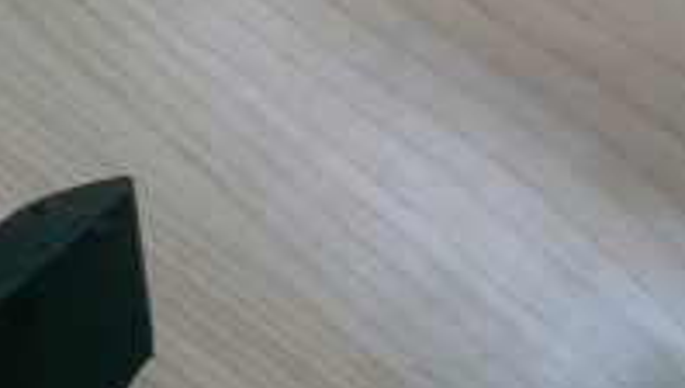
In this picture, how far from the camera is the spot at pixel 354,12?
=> 6.4 inches
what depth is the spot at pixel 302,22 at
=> 6.4 inches
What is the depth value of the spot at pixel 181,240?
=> 5.7 inches
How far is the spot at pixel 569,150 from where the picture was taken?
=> 5.7 inches
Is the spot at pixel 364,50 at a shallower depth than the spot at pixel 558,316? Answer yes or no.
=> no
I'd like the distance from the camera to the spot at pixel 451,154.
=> 5.8 inches
